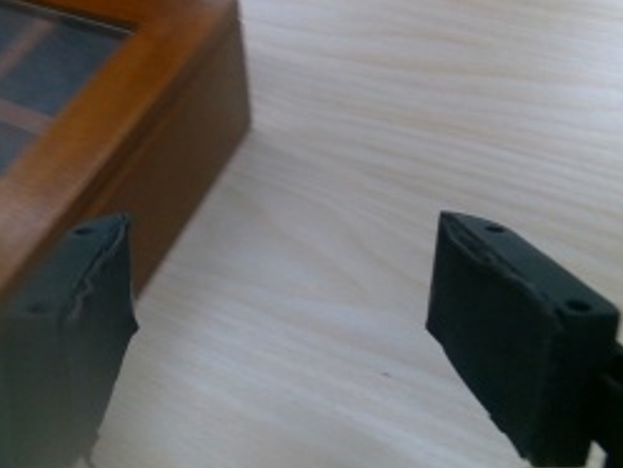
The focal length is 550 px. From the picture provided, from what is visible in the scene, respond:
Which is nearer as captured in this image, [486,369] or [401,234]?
[486,369]

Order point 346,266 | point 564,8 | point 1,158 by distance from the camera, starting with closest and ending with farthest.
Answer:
point 1,158 → point 346,266 → point 564,8

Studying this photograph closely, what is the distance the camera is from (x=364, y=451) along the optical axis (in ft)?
0.562

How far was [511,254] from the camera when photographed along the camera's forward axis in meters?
0.087

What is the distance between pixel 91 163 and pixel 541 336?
4.93 inches

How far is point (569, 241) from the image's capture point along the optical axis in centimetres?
20.7

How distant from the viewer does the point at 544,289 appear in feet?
0.258

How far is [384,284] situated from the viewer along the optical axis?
7.85 inches

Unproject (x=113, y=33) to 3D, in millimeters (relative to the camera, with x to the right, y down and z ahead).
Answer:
(-70, -71, 184)

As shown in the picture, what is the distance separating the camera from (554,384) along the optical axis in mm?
76

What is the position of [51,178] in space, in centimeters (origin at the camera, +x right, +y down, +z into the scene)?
(-7.5, -1.6, 14.9)

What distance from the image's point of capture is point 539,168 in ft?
0.730

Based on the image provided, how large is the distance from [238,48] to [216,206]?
0.203 feet

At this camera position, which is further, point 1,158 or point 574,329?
point 1,158

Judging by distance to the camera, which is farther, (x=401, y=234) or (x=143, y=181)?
(x=401, y=234)

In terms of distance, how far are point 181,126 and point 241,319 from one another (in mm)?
71

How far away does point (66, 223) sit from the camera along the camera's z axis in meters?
0.145

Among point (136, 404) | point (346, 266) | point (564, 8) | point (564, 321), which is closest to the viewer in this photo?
point (564, 321)

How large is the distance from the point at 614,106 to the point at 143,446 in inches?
8.77

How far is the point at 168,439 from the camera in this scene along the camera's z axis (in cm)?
17.1

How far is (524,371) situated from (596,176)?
6.52 inches

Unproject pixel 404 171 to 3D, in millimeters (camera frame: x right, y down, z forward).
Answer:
(36, -25, 223)

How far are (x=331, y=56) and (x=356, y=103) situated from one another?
0.032 m
